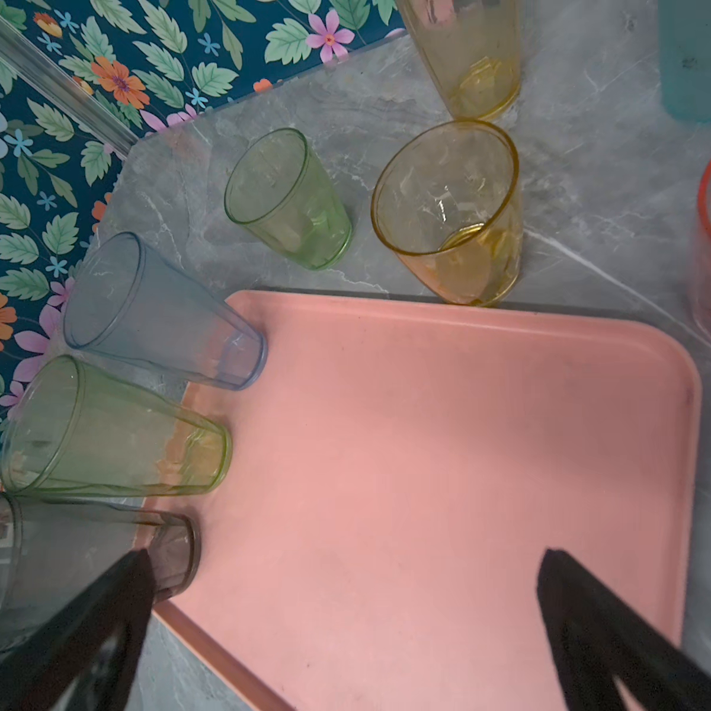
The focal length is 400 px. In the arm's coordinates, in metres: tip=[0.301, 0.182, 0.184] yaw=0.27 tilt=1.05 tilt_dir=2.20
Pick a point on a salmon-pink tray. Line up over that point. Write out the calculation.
Salmon-pink tray: pixel (448, 440)
Where the gripper would land: (495, 565)
Offset right in the picture ≈ -0.017 m
Offset up in the picture ≈ 0.067 m
Picture right, in the arm's axes = (cos(yaw), sin(yaw)) = (cos(0.27), sin(0.27)) = (0.964, 0.267)
Picture up, in the arm's axes = (-sin(yaw), cos(yaw)) = (-0.267, 0.964)
Move = offset right × picture right + offset up × picture up = -0.017 × (0.964, 0.267) + 0.067 × (-0.267, 0.964) = (-0.034, 0.060) m
Goal = tip + move = (0.301, 0.182) + (-0.034, 0.060) = (0.267, 0.242) m
Length of the move = √((-0.034)² + 0.060²) = 0.069 m
Lined up before moving (within 0.02 m)? 0.069 ≥ 0.02, so no
